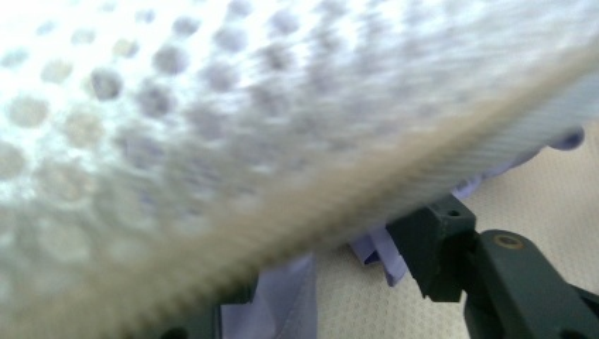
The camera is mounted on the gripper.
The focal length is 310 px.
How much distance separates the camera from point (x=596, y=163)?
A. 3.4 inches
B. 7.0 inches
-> B
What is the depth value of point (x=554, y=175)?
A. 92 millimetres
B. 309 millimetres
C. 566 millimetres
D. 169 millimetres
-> D
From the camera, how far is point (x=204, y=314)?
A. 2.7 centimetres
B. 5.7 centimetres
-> B
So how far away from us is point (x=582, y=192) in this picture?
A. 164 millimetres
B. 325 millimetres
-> A
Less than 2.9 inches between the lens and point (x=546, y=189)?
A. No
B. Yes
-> A
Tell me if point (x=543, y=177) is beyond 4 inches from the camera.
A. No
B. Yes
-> B
